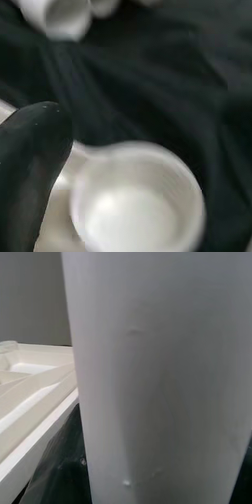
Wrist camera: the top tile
The point at <56, 95> is at a depth of 241 millimetres.
From the lens, the point at <153, 57> is about 275 millimetres away.
From the point at <237, 9> to the round leg socket @ <137, 216> it is 245 millimetres.
Of the round leg socket @ <137, 216> and the point at <237, 9>, the one sitting further away is the point at <237, 9>.
The distance from the point at <111, 125> to the point at <196, 200> is 89 millimetres.
The estimated depth of the point at <187, 217> from the camera is 160 millimetres.
